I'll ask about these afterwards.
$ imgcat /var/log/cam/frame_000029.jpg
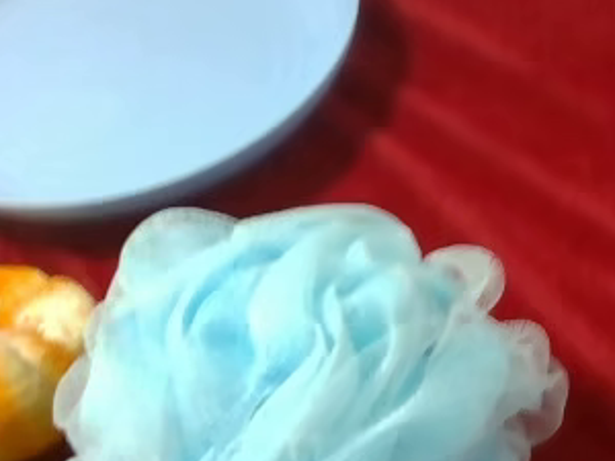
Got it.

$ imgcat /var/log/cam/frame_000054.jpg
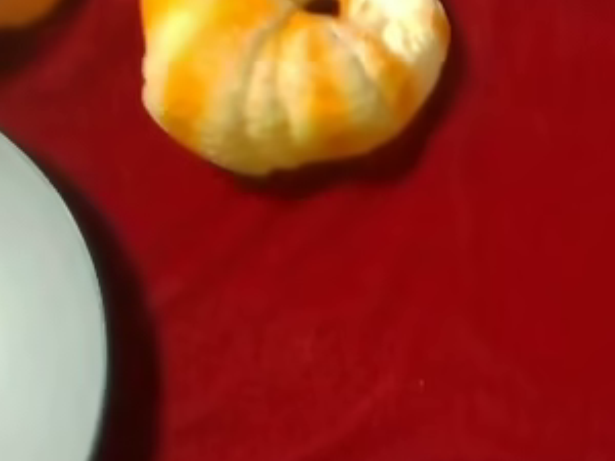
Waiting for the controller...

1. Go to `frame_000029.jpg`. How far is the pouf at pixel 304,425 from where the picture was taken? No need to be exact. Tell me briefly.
Depth: 13 in.
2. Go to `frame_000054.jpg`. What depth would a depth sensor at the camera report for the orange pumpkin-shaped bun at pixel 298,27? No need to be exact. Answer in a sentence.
It's 17 in away.
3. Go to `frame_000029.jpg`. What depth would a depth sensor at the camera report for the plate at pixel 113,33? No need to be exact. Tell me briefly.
24 in.
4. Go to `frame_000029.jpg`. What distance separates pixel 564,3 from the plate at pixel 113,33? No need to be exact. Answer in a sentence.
It's about 8 in.
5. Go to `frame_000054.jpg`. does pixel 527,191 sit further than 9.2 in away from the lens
yep
